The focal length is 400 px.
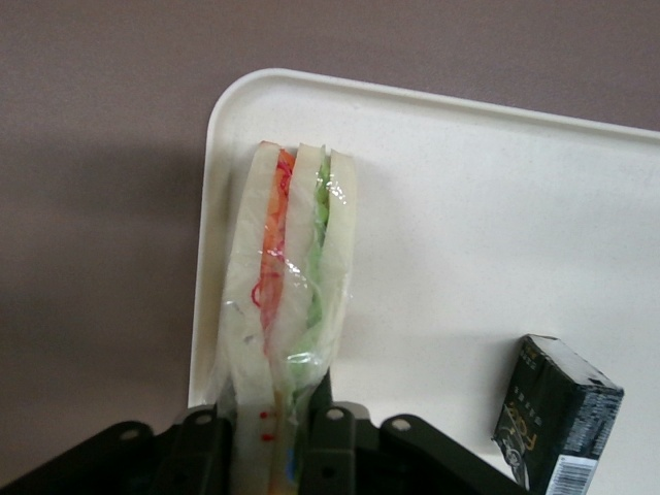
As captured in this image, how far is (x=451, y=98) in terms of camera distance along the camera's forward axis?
7.93 inches

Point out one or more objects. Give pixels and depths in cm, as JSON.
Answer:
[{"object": "sandwich", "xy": [290, 310], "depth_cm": 14.5}]

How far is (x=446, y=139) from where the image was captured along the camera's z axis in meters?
0.209

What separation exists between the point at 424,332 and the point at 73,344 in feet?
0.673

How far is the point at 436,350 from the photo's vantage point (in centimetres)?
23.6

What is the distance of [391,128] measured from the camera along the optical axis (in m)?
0.207

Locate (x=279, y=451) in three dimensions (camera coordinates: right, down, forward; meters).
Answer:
(-0.016, 0.061, 0.123)

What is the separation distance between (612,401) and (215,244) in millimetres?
206

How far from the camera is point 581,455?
0.184 m

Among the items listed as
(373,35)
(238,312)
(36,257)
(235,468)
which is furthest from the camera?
(36,257)

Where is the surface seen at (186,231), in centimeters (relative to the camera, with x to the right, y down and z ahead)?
(-8.0, -1.2, 21.9)

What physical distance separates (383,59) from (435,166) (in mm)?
60

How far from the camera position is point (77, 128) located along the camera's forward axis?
205 mm

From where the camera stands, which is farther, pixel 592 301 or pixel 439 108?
pixel 592 301

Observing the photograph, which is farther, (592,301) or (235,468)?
(592,301)

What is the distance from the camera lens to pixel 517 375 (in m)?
0.228

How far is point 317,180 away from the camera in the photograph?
0.585 ft

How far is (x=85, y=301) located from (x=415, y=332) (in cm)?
19.0
